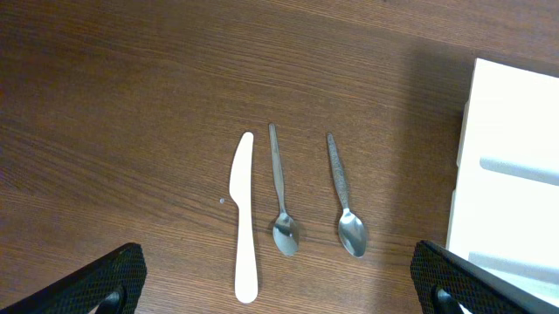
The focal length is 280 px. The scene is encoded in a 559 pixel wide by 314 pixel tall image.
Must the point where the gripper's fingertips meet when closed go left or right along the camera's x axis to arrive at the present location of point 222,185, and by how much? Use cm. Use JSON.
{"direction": "left", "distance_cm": 6.1}

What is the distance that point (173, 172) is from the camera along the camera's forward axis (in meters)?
0.304

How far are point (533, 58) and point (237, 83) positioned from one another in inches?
14.39

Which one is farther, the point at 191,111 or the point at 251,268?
the point at 191,111

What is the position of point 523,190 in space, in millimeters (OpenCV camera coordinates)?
(269, 36, 311)

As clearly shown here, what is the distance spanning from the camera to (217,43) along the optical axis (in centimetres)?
33.5

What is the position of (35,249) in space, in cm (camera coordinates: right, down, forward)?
(-24.8, 9.3, 28.3)

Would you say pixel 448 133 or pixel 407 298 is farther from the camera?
pixel 448 133

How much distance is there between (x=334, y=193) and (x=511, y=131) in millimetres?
181

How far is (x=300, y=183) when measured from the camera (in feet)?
1.008

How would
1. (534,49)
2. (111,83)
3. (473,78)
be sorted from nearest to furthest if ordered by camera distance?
1. (473,78)
2. (111,83)
3. (534,49)

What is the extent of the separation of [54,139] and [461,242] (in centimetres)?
42.3

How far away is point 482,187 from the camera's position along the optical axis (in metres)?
0.309

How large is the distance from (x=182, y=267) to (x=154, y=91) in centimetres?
19.5

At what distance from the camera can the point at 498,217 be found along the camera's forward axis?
0.306 m

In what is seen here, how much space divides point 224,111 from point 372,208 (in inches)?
7.70

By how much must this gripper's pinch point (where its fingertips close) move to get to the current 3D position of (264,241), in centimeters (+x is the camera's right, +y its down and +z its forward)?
(-1.6, 5.3, 19.9)

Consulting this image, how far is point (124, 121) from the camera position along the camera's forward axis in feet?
1.024

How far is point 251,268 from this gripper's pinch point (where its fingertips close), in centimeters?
20.9

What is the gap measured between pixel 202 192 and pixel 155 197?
1.91 inches

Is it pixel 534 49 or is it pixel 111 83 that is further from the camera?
pixel 534 49

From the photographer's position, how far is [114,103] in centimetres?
31.6

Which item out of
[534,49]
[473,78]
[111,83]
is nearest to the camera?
[473,78]

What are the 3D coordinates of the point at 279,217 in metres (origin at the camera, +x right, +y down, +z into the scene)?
(-0.001, 0.063, 0.299)

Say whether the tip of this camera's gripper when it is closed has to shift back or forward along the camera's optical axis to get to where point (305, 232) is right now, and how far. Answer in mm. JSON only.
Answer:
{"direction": "forward", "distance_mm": 202}

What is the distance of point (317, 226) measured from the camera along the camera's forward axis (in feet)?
0.982

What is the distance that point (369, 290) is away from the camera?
289mm
